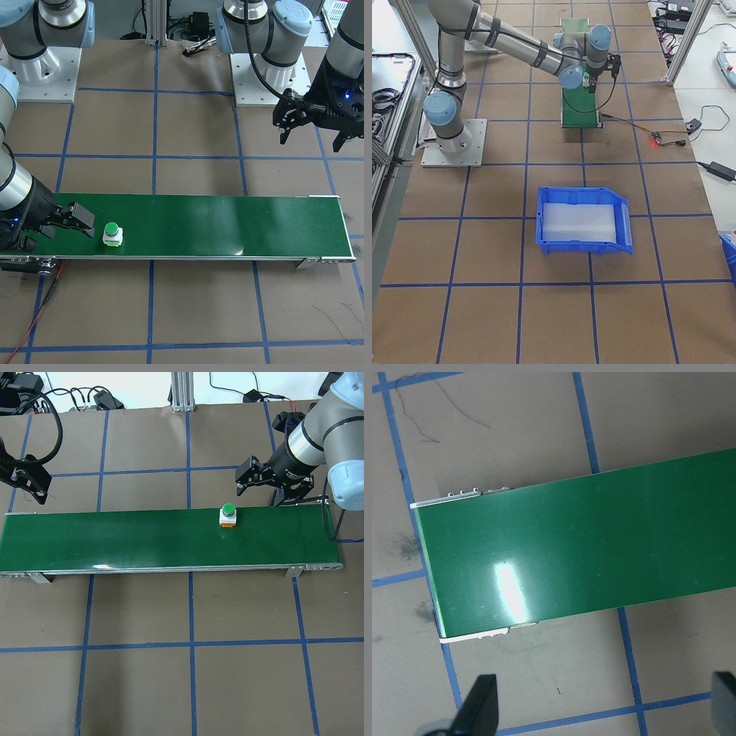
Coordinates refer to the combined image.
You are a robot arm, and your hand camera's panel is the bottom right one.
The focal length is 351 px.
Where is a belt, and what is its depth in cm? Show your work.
Position in the image: (632, 538)
Endpoints: (613, 471), (637, 603)
Apparent span = √((637 − 613)² + (603 − 471)²) = 134 px
Physical span ≈ 14.8 cm
Depth = focal length × physical span / apparent span = 351 × 14.8 / 134 = 38.8 cm
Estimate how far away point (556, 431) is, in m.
0.445
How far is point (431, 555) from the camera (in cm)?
39.2
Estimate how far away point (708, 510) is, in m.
0.383
